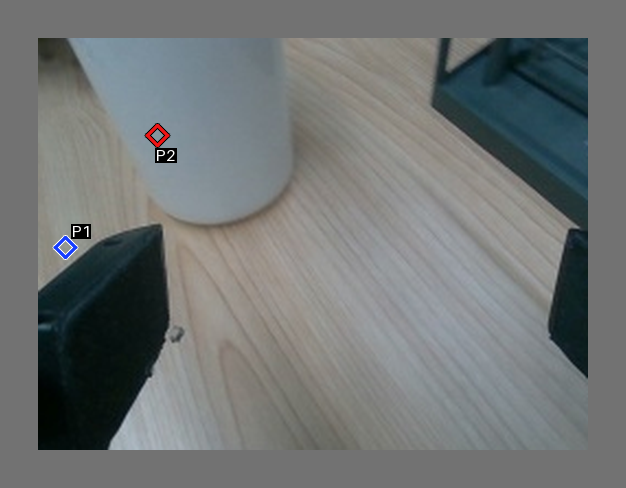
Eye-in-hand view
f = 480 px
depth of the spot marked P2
16.0 centimeters.

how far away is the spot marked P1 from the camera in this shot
19.9 centimeters.

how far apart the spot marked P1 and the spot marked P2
7.5 centimeters.

